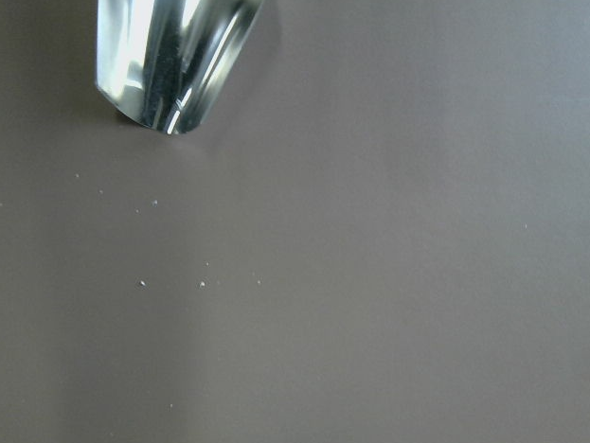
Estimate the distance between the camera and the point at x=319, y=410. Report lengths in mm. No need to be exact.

Approximately 305 mm.

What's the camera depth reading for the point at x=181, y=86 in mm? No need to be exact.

Approximately 270 mm.

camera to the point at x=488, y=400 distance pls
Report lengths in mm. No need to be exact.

Approximately 307 mm.

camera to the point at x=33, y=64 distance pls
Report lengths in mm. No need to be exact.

Approximately 283 mm.

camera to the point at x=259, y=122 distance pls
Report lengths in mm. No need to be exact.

Approximately 289 mm.

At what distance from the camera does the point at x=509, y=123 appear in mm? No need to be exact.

Approximately 293 mm.

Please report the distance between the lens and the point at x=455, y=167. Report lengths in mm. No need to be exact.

Approximately 294 mm.

